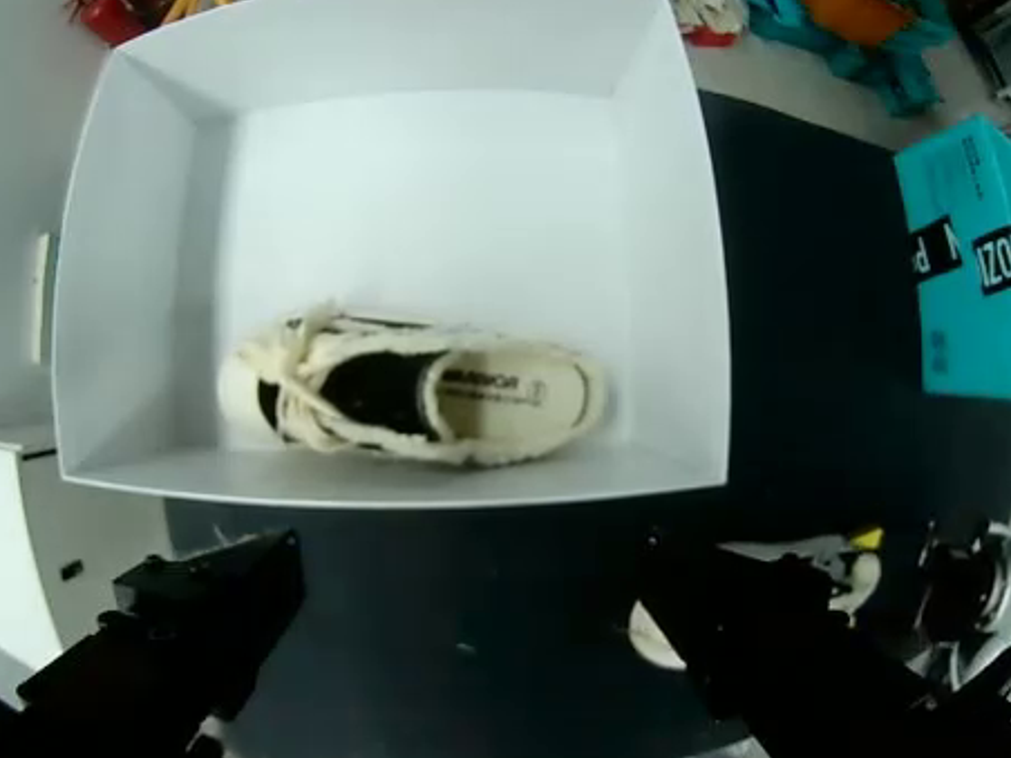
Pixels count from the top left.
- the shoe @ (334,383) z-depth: 283 millimeters
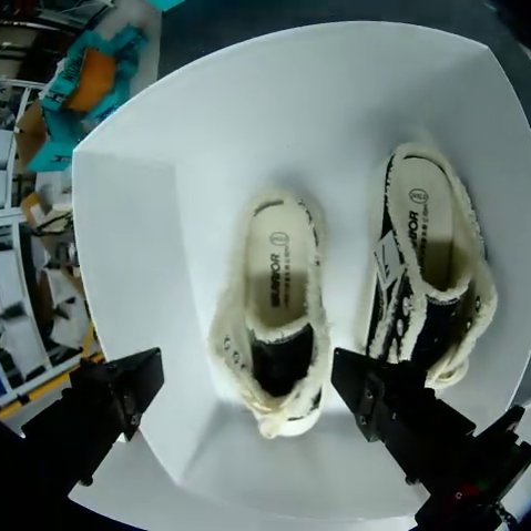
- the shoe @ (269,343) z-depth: 172 millimeters
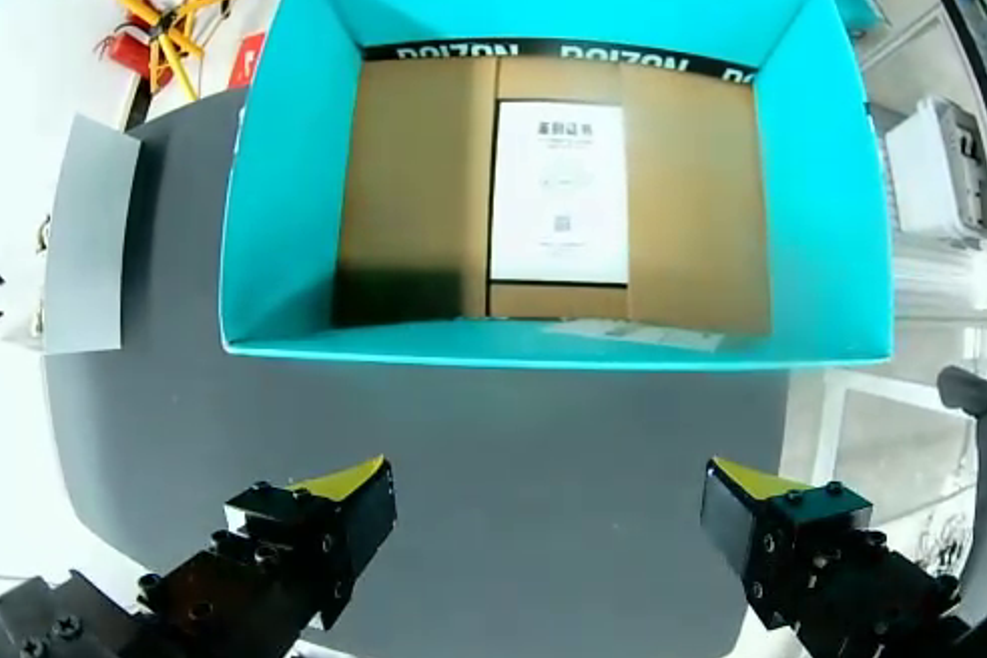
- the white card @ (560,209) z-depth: 347 millimeters
